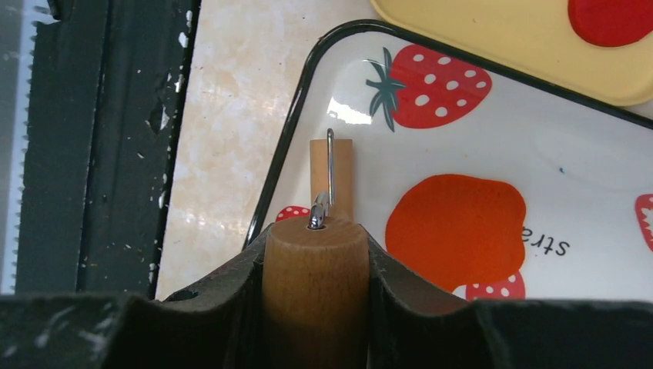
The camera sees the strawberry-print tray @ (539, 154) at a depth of 24.3 centimeters.
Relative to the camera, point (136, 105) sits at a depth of 25.8 centimeters.
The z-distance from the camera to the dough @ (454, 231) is 25.5 centimeters.
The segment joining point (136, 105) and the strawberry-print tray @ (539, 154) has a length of 30.8 centimeters.
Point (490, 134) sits 24.3 centimeters from the camera.
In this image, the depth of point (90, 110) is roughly 25.8 centimeters.
